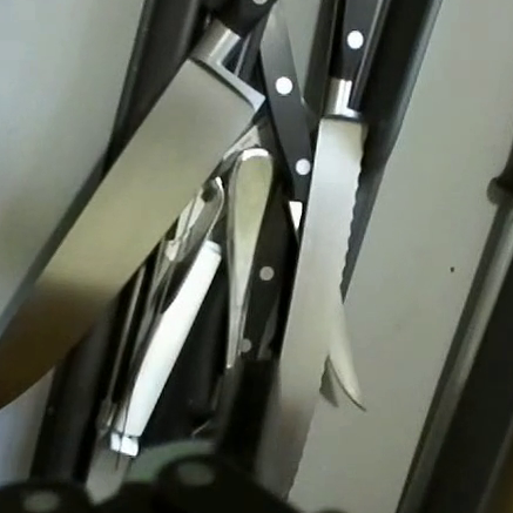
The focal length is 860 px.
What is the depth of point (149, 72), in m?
0.387
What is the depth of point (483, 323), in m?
0.493
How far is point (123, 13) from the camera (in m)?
0.388
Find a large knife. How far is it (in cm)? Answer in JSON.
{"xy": [116, 222], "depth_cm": 39.4}
